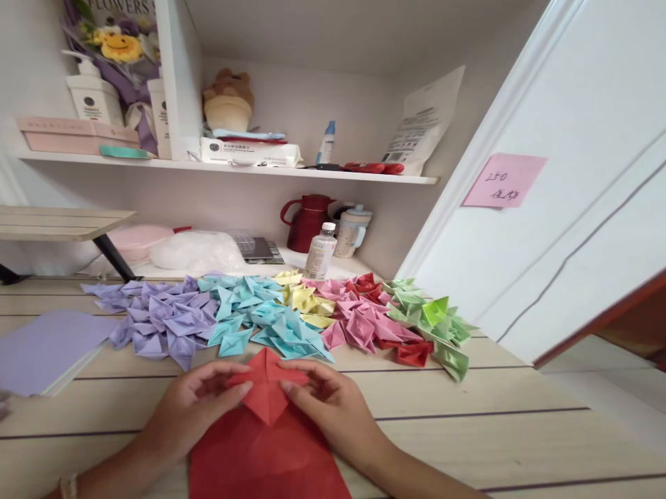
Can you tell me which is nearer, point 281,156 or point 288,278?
point 288,278

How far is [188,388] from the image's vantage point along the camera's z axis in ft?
0.663

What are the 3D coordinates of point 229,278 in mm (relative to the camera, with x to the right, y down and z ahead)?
(-208, 81, 414)

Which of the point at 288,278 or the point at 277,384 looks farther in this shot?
the point at 288,278

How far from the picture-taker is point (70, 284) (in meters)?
0.358

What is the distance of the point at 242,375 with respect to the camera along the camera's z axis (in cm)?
24.3

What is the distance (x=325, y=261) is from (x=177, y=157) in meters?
0.454

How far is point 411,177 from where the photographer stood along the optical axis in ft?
1.816

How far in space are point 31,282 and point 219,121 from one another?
69.3cm

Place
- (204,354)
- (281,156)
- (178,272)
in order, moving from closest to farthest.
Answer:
(204,354)
(178,272)
(281,156)

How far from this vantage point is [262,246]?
30.28 inches

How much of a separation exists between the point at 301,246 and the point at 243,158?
416 millimetres

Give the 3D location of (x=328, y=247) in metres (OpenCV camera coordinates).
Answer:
(-0.013, -0.007, 0.570)

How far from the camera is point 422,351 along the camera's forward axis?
409mm

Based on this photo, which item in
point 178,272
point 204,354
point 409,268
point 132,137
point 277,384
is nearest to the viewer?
point 277,384

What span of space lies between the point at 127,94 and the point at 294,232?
667 mm

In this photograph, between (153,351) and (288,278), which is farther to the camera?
(288,278)

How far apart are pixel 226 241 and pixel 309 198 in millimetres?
338

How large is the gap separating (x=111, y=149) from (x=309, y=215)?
0.569 metres

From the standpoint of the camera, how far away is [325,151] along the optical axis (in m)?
0.641

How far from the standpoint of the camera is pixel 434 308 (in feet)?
1.544

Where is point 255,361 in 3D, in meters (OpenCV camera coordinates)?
(-0.094, 0.186, 0.262)

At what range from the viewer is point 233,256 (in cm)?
56.6
